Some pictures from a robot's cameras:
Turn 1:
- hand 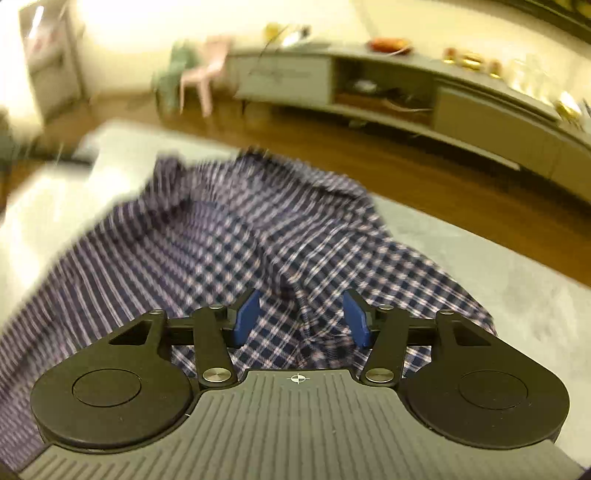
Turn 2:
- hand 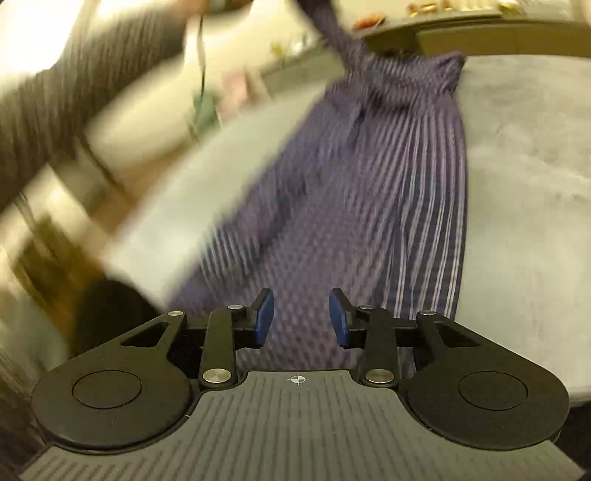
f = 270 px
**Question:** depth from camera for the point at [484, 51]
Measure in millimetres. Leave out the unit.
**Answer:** 926

